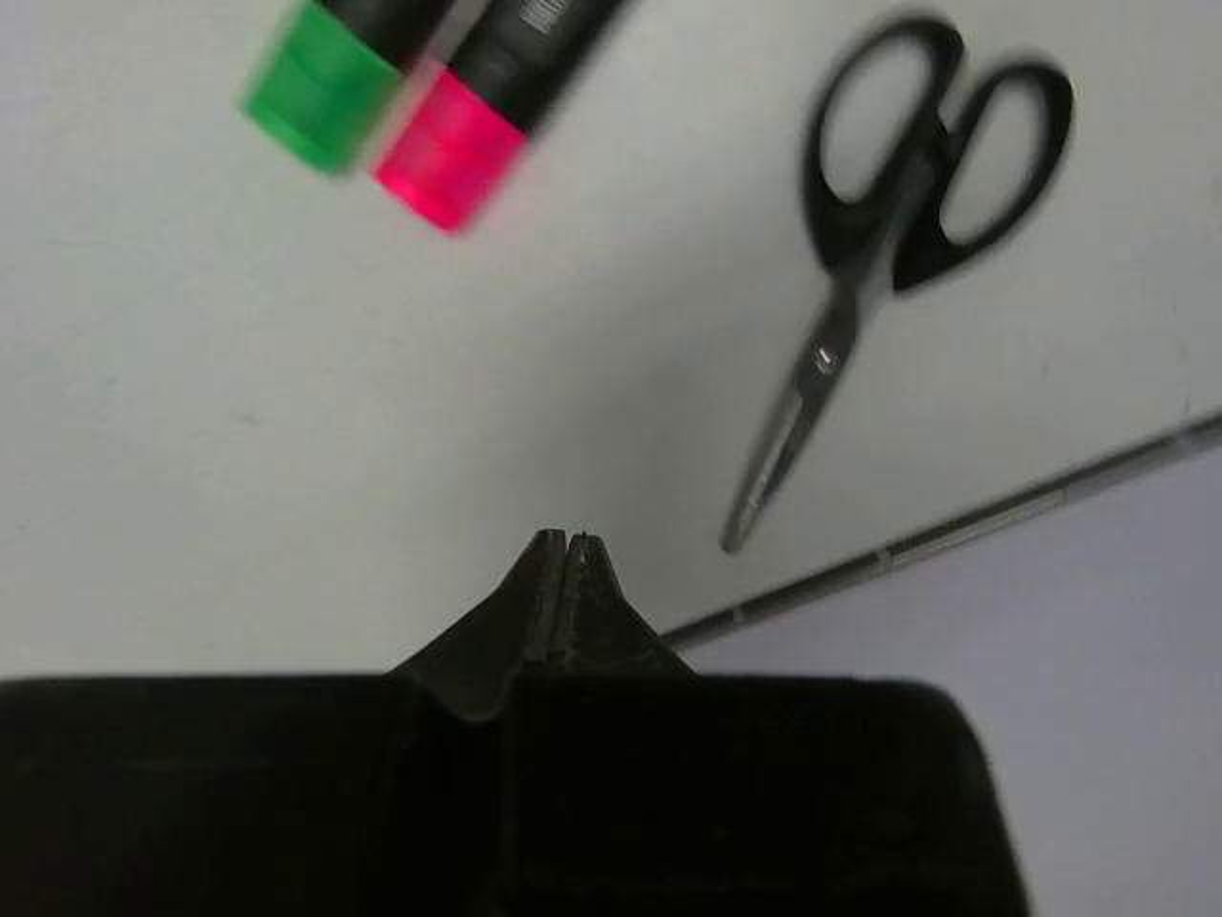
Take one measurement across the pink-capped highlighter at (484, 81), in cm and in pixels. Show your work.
Physical size ~ 2.4 cm
Edges: (452, 59), (540, 119)
Apparent size = sqrt((540 - 452)**2 + (119 - 59)**2) = 107 px
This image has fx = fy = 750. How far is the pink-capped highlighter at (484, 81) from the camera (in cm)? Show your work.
Distance = focal length * physical size / apparent size = 750 * 2.4 / 107 = 16.8 cm
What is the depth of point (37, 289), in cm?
21.4
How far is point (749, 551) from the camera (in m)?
0.25
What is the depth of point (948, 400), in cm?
22.5
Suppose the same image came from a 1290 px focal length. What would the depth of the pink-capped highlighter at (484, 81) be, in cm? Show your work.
Distance = focal length * physical size / apparent size = 1290 * 2.4 / 107 = 28.9 cm
